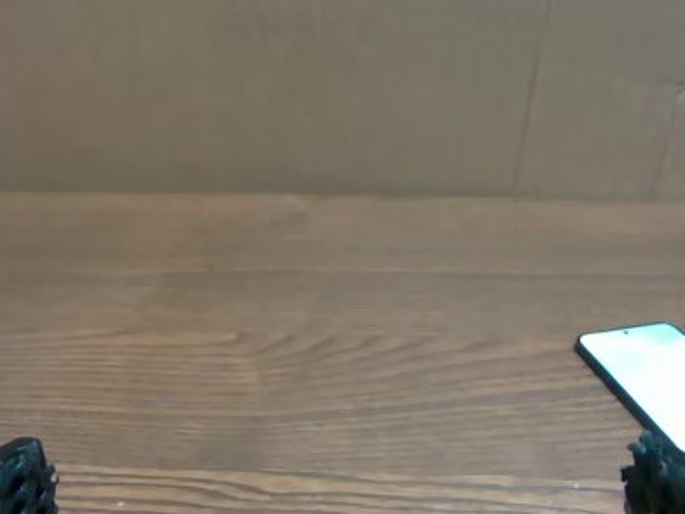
So is the spot at (205,6) further from the camera than 1.1 m, would you say? Yes or no?
no
From this vantage point, how far off is the spot at (55,109)? Give it in metres.
0.621
How far away from the viewer does the spot at (21,259) sit? Give it in metres.
0.496
Along the camera's optical axis, how much farther is the spot at (570,116) than the spot at (250,333)? Give it in metres.
0.178
What's the camera's distance to the spot at (579,37)? Give it in metres.
0.545
Please determine how far apart the spot at (55,109) and the spot at (21,259) are. Give it in metres.
0.210
